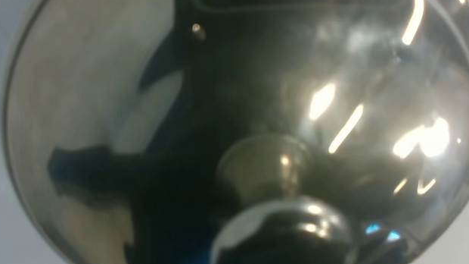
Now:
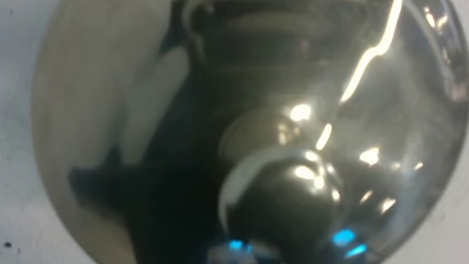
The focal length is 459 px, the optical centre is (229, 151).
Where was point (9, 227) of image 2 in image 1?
out of view
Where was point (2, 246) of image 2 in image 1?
out of view
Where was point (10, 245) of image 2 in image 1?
out of view
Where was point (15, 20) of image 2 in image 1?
out of view
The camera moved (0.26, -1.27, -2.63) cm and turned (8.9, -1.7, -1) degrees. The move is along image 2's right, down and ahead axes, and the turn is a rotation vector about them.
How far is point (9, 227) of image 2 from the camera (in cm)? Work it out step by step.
Match in image 1: out of view, so can't triangulate
Depth ≈ 20.5 cm
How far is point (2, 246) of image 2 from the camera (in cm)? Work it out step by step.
Match in image 1: out of view, so can't triangulate
Depth ≈ 20.8 cm
